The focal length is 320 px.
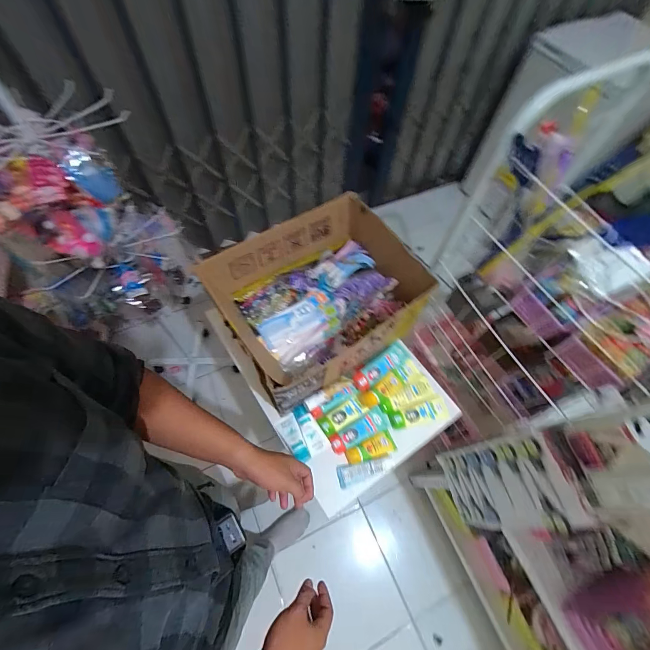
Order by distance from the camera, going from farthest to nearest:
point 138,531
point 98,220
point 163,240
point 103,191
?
point 163,240, point 103,191, point 98,220, point 138,531

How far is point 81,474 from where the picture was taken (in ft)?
0.815

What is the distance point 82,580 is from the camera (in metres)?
0.231

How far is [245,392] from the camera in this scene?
150.8 centimetres

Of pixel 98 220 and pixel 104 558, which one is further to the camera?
pixel 98 220

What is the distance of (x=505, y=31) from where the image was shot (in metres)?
1.474

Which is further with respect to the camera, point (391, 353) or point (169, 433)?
point (391, 353)

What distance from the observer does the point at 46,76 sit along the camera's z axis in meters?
0.818

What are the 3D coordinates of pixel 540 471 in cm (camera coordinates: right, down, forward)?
(38.5, 26.1, 57.8)

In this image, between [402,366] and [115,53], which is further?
[115,53]

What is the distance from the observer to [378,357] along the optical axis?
80.1cm

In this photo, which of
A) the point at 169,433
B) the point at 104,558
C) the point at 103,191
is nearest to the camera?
the point at 104,558

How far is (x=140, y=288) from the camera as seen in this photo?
32.63 inches

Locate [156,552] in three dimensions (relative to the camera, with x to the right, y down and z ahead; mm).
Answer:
(-161, 218, 310)

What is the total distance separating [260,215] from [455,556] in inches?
67.87

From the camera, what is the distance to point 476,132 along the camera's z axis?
1816 millimetres

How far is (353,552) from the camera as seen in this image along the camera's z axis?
1321 mm

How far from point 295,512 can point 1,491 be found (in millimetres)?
1219

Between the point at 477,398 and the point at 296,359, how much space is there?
573 millimetres

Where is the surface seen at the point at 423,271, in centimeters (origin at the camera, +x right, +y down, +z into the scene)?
(21.3, -11.6, 70.1)

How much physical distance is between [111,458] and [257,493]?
1.140 metres

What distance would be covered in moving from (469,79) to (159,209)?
1640 millimetres

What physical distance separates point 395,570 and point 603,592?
0.795m
